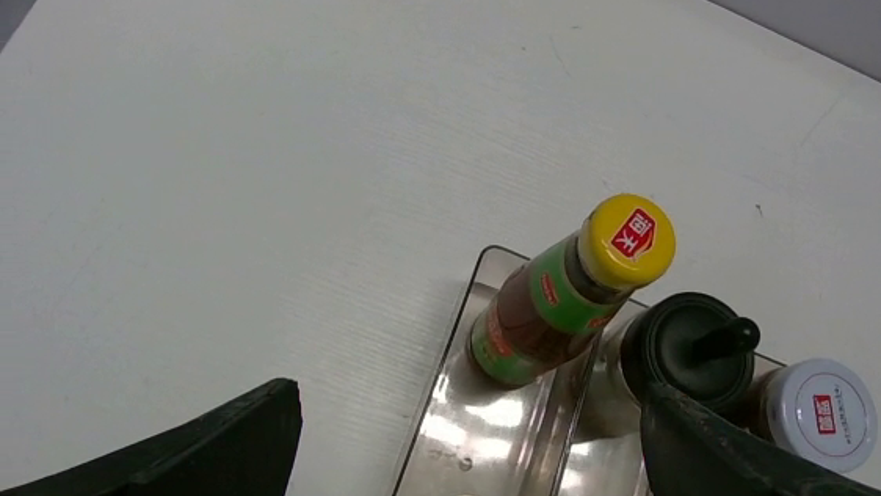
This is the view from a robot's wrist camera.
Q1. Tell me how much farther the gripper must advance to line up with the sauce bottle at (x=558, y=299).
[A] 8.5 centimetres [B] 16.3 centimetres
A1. A

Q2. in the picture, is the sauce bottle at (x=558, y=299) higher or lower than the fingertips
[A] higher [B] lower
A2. A

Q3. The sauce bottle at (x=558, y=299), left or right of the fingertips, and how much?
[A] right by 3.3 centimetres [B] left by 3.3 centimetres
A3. A

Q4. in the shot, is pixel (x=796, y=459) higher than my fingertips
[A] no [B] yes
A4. A

